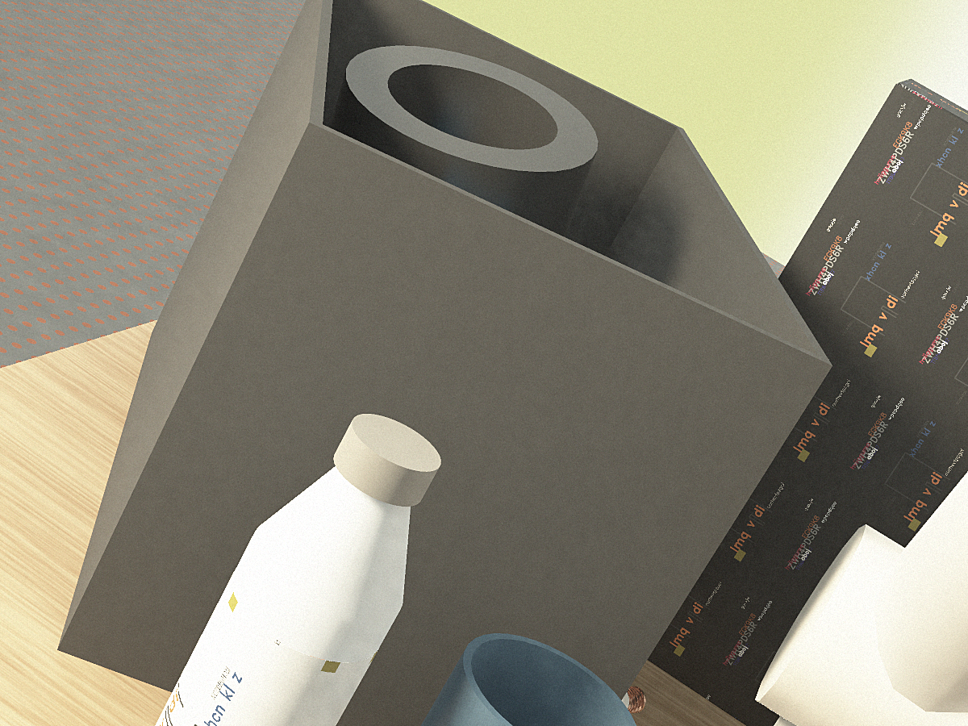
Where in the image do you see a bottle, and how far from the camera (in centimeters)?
[312,591], 50.1 centimeters

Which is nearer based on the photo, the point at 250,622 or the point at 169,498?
the point at 250,622

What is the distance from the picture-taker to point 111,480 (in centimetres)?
71.1

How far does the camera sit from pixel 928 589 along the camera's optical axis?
579 millimetres

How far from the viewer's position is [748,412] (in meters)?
0.59

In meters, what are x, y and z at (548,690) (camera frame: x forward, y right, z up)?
(0.592, 0.023, -0.115)

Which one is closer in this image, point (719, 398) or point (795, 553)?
point (719, 398)

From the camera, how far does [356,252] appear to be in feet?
1.83

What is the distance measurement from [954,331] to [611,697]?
0.887ft

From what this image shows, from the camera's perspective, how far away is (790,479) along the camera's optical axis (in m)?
0.79

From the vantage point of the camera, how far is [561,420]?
0.59m

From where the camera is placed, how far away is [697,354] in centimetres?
58.2

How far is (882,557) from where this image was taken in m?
0.63

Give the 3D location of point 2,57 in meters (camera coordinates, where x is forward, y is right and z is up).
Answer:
(3.357, -0.962, 0.609)

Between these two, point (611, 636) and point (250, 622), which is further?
point (611, 636)

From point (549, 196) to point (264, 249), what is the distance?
174 millimetres

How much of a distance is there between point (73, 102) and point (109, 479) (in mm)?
2743

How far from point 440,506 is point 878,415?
0.852 feet
